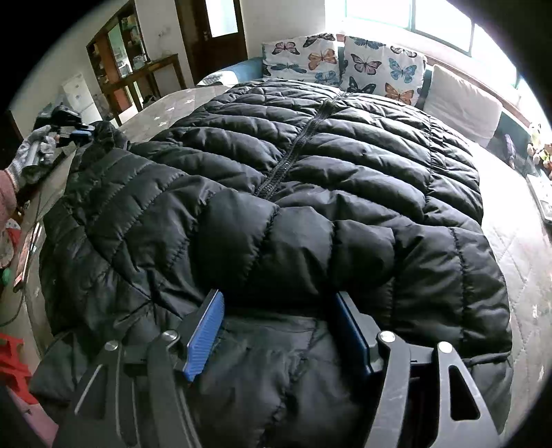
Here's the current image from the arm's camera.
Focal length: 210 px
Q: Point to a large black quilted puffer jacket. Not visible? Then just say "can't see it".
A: (311,172)
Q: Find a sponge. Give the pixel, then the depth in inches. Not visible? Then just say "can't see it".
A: can't see it
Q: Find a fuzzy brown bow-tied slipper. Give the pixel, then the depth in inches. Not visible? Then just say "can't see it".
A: can't see it
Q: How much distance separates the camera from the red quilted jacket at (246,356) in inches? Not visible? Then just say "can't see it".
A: can't see it
